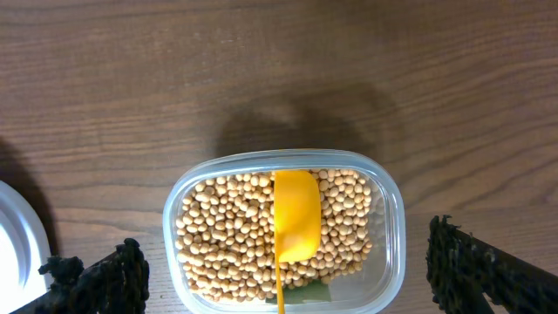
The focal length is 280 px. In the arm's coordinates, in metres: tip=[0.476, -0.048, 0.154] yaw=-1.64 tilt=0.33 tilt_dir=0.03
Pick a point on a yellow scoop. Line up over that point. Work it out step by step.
Yellow scoop: pixel (296, 214)
Going straight down, the gripper lands at: (282, 191)
Error right in the picture ≈ 0.010 m
Error up in the picture ≈ -0.015 m
Picture right, in the arm's axes = (cos(yaw), sin(yaw)) = (cos(-1.64), sin(-1.64)) = (-0.069, -0.998)
Picture up, in the arm's axes = (-sin(yaw), cos(yaw)) = (0.998, -0.069)
Move = error right · picture right + error up · picture up = 0.010 · (-0.069, -0.998) + (-0.015) · (0.998, -0.069) = (-0.016, -0.009) m
New position = tip + move = (0.476, -0.048) + (-0.016, -0.009) = (0.460, -0.057) m
Distance to move = √((-0.016)² + (-0.009)²) = 0.018 m
Lined up to begin with (within 0.02 m)? 0.018 < 0.02, so yes
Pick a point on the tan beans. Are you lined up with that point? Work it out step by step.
Tan beans: pixel (235, 228)
Going straight down, the gripper lands at: (282, 191)
Error right in the picture ≈ -0.033 m
Error up in the picture ≈ -0.027 m
Picture right, in the arm's axes = (cos(yaw), sin(yaw)) = (cos(-1.64), sin(-1.64)) = (-0.069, -0.998)
Picture up, in the arm's axes = (-sin(yaw), cos(yaw)) = (0.998, -0.069)
Move = error right · picture right + error up · picture up = -0.033 · (-0.069, -0.998) + (-0.027) · (0.998, -0.069) = (-0.025, 0.035) m
New position = tip + move = (0.476, -0.048) + (-0.025, 0.035) = (0.451, -0.013) m
Distance to move = √((-0.025)² + 0.035²) = 0.043 m
Lined up (within 0.02 m)? 0.043 ≥ 0.02, so no
